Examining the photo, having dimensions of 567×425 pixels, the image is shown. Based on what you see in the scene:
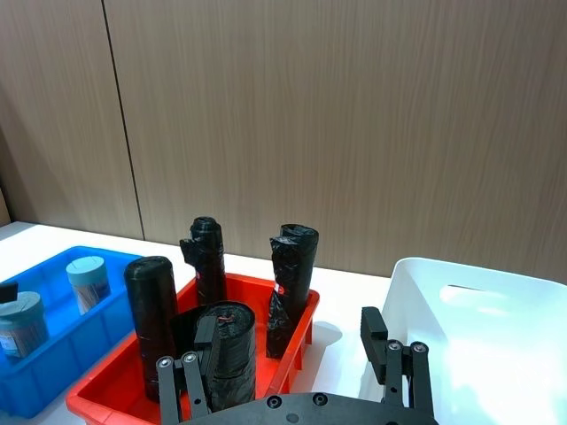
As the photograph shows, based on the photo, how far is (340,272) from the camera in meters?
0.638

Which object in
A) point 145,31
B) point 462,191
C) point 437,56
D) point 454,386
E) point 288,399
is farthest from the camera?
point 145,31

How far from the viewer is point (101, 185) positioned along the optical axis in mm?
740

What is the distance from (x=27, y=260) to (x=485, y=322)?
791 millimetres

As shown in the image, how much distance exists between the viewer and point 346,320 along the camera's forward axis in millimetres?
511

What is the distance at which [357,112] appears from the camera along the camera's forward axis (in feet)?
1.754

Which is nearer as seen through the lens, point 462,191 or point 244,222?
point 462,191

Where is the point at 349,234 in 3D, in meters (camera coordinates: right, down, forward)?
(0.118, 0.037, 0.611)

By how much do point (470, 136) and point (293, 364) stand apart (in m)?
0.397

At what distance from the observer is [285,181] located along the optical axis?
612 millimetres

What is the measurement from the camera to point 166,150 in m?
0.662

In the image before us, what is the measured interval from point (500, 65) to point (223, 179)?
0.461m

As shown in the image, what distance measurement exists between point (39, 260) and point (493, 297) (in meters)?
0.772

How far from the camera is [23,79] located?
27.41 inches

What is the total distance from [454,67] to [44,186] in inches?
33.40

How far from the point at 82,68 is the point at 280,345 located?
2.016ft

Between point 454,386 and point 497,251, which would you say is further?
point 497,251

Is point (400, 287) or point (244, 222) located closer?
point (400, 287)

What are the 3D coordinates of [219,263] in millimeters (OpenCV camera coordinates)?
(-80, 65, 448)

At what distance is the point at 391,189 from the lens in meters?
0.561

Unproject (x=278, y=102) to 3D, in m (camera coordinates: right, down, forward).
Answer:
(-0.005, -0.180, 0.567)

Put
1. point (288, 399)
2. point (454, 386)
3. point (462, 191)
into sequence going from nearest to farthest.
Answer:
point (288, 399) < point (454, 386) < point (462, 191)

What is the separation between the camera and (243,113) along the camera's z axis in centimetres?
59.1
